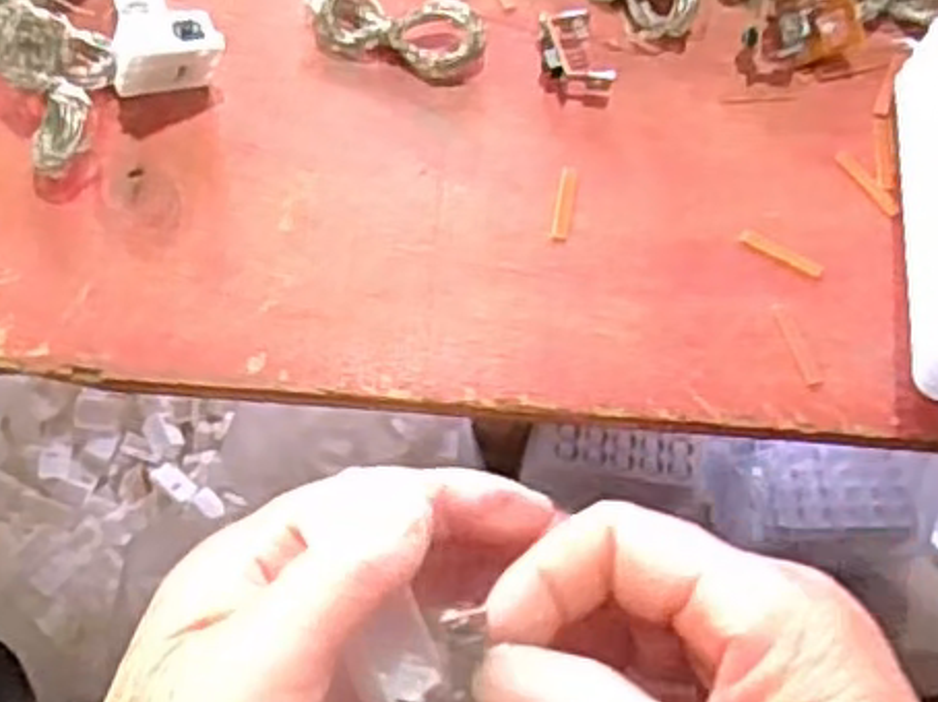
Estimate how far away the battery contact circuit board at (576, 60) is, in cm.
32.3
